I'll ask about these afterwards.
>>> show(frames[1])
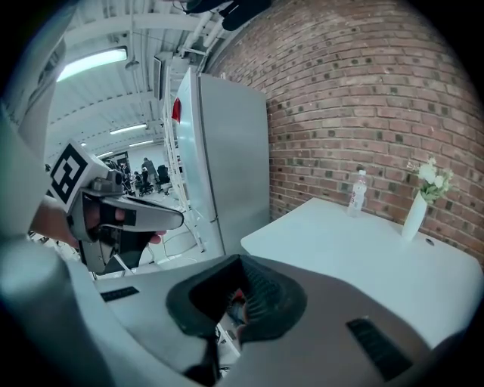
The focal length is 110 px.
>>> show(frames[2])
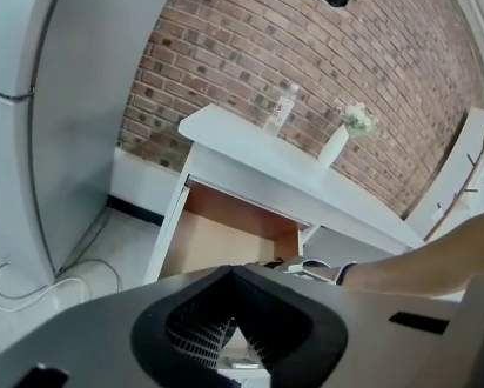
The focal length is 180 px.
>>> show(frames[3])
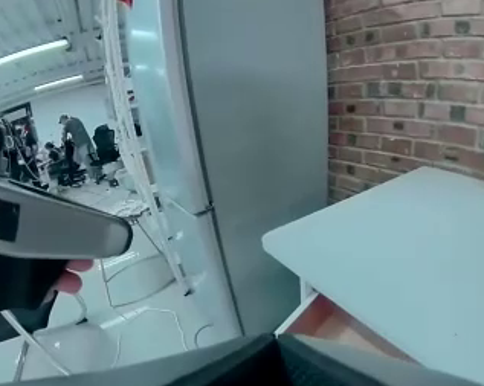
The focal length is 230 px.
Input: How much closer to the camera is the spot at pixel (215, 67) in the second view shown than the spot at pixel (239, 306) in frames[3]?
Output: 122 mm
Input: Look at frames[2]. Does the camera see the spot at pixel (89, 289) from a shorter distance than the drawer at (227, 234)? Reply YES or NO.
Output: NO
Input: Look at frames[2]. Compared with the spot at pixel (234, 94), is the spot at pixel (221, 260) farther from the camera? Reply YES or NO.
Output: NO
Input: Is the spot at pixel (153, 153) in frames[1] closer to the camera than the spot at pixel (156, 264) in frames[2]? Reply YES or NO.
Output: NO
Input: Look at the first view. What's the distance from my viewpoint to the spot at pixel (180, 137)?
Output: Approx. 675 mm
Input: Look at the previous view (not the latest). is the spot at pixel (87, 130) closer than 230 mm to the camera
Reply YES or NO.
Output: NO
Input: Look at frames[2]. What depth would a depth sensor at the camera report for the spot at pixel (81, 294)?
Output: Approx. 477 mm
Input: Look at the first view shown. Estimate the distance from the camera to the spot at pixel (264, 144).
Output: Approx. 758 mm
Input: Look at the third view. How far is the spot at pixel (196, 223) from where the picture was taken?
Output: Approx. 603 mm
